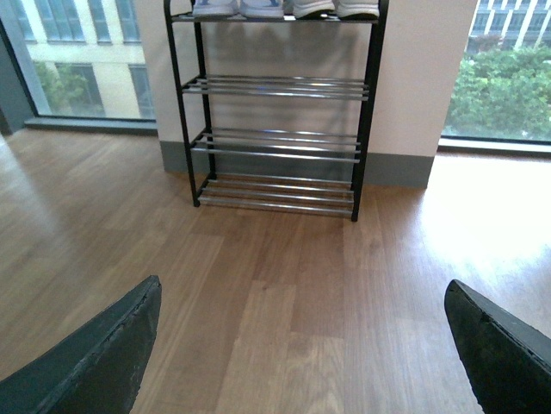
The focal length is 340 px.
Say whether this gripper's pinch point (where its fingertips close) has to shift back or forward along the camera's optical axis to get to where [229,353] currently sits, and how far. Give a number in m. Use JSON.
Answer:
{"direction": "forward", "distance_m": 0.552}

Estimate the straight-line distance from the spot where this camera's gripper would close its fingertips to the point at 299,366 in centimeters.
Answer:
59.1

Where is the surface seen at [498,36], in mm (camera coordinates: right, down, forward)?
(771, -602, 1174)

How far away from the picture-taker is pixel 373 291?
2.552ft

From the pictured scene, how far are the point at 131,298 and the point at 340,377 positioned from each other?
0.611 m

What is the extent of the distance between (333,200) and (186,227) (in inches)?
17.88

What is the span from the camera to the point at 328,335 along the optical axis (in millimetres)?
682

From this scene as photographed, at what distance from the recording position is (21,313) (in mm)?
731

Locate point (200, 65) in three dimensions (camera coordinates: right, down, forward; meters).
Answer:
(-0.233, -0.450, 1.053)

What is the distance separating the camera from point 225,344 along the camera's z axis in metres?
0.668

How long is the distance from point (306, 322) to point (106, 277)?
0.488m

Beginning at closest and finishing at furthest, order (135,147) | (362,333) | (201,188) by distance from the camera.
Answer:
(362,333), (201,188), (135,147)

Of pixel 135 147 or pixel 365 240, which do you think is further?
pixel 135 147

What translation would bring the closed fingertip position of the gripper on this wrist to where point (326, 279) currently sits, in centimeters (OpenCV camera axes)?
(11.2, 14.0, 70.8)

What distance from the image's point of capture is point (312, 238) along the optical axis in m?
0.943

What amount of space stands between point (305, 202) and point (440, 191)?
1.516ft

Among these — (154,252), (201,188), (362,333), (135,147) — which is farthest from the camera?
(135,147)

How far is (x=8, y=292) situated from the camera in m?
0.782

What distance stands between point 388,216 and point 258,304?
0.505 metres

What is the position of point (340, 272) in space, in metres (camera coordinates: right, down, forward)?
(0.156, 0.149, 0.827)

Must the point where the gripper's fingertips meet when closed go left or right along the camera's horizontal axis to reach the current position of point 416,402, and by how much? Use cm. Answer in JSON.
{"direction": "right", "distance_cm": 22.8}

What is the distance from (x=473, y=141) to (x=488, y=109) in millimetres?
140

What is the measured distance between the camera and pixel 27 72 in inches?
61.95

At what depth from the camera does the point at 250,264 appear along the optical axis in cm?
85.6

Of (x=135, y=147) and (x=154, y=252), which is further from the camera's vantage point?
(x=135, y=147)

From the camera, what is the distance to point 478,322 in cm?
8.3

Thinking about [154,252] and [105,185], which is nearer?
[154,252]
